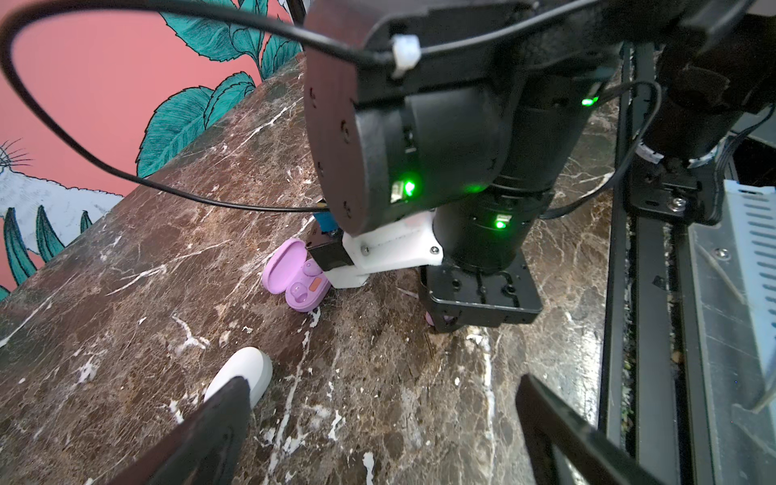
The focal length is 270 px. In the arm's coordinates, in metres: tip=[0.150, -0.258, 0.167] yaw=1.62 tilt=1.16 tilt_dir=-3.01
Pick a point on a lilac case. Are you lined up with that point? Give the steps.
Lilac case: pixel (296, 275)
Going straight down, the gripper lands at: (415, 435)
Gap right in the image ≈ -0.115 m
Gap up in the image ≈ 0.138 m
Image right, in the arm's axes = (cos(yaw), sin(yaw)) = (cos(1.62), sin(1.62)) = (-0.049, 0.999)
Image up, in the arm's axes = (-sin(yaw), cos(yaw)) = (-0.999, -0.049)
Move = gap right × image right + gap up × image up = -0.115 × (-0.049, 0.999) + 0.138 × (-0.999, -0.049) = (-0.132, -0.122) m
Target = tip + move = (0.150, -0.258) + (-0.132, -0.122) = (0.018, -0.380) m
Length of the move = √((-0.132)² + (-0.122)²) = 0.180 m
Lined up (within 0.02 m)? 0.180 ≥ 0.02, so no
